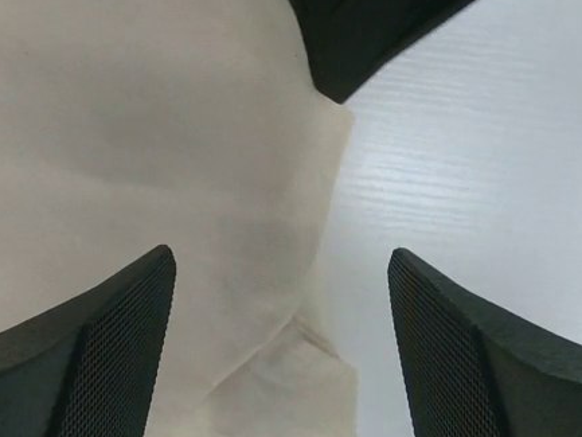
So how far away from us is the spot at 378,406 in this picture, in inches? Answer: Approximately 11.0 inches
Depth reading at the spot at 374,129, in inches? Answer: Approximately 8.9 inches
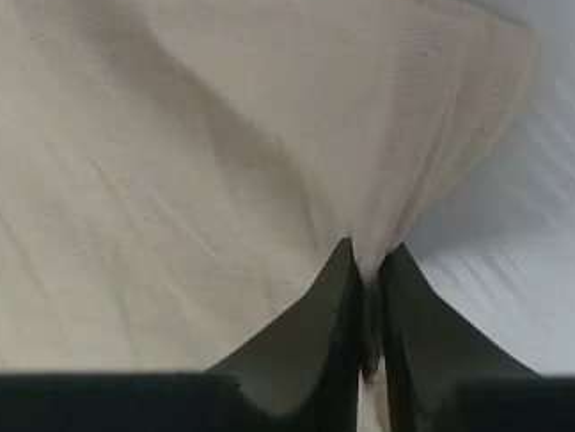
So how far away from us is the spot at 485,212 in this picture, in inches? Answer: Approximately 5.3 inches
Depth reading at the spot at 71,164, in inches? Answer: Approximately 6.2 inches
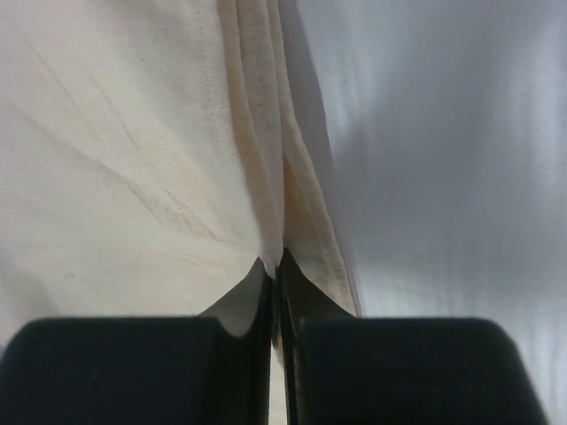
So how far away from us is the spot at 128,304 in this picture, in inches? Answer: Approximately 8.5 inches
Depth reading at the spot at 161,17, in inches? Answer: Approximately 4.2 inches
